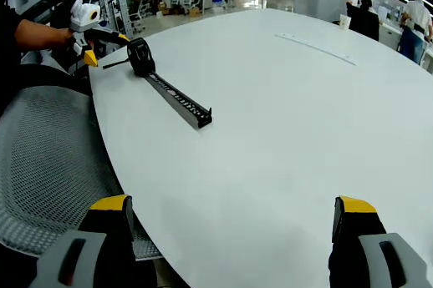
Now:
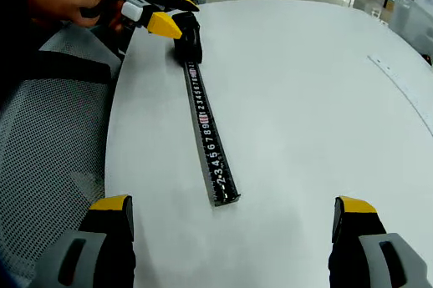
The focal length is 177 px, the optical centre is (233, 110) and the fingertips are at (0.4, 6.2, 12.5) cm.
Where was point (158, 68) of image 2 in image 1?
[123, 84]
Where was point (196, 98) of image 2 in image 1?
[165, 92]
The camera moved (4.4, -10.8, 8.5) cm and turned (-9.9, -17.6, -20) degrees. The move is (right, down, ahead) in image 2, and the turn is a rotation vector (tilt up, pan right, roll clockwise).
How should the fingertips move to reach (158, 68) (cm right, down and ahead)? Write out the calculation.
In image 1: (123, 84)
Lens distortion: too large to triangulate
Depth ≈ 28.7 cm
Right of the camera ≈ -13.2 cm
Down from the camera ≈ -7.4 cm
Offset = (right, down, depth) - fingertips = (-13.2, -7.4, 28.7) - (0.4, 6.2, 12.5) = (-13.6, -13.6, 16.2) cm
Between the fingers? no
